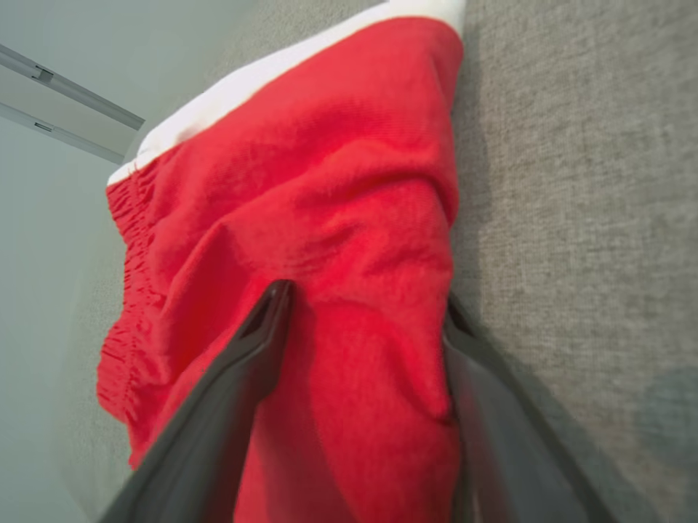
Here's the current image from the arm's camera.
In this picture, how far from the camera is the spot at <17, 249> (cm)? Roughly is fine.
69 cm

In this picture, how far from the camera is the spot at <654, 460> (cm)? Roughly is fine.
6 cm

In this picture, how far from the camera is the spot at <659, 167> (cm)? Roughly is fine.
7 cm

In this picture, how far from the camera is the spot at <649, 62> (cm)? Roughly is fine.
7 cm

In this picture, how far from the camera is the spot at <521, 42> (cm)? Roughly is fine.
10 cm

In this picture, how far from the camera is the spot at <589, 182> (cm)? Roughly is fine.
8 cm

